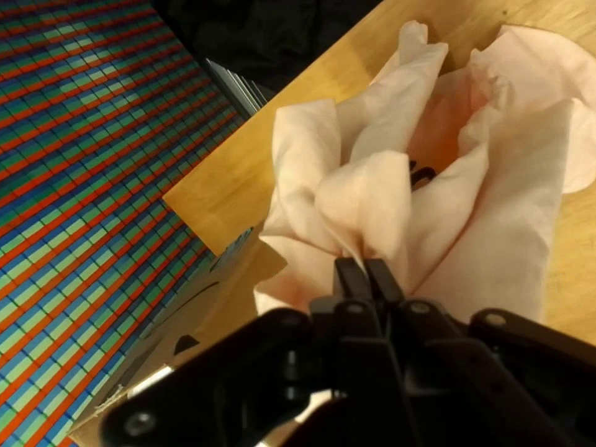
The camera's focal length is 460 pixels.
**Is the point at (201, 323) or the point at (207, 288) the nearer one?**
point at (201, 323)

**camera to the point at (259, 177) distance pls
(Unit: centimeters) Digits only.**
62.6

**distance camera the point at (493, 397)
(Unit: centimeters) Digits only.**
8.7

